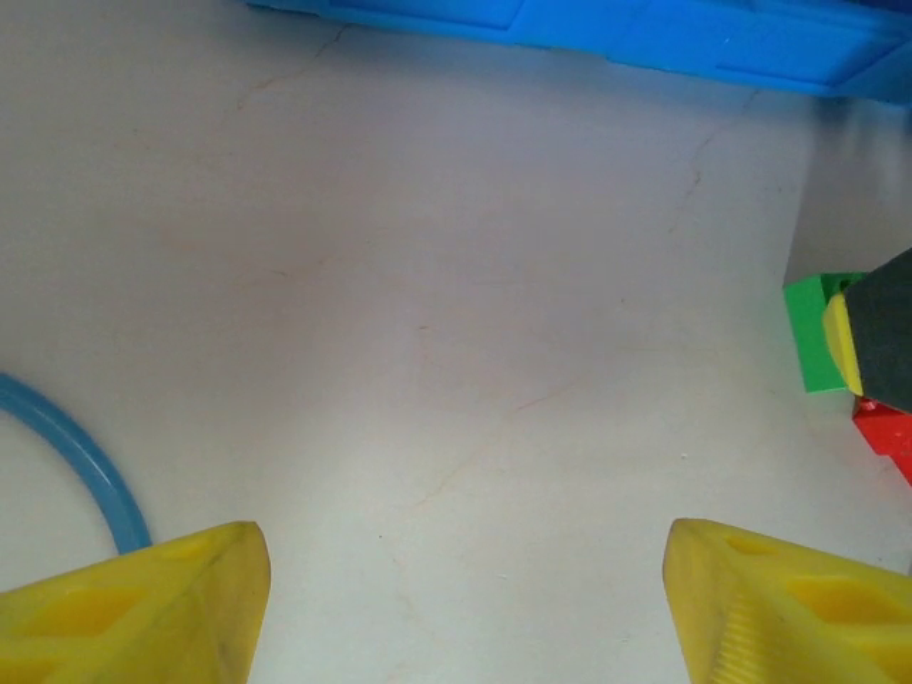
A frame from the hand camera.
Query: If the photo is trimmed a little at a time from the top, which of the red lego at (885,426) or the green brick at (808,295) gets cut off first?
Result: the green brick
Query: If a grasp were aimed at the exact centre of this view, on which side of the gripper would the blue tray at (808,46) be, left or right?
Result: right
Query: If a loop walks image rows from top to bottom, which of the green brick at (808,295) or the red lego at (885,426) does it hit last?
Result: the red lego
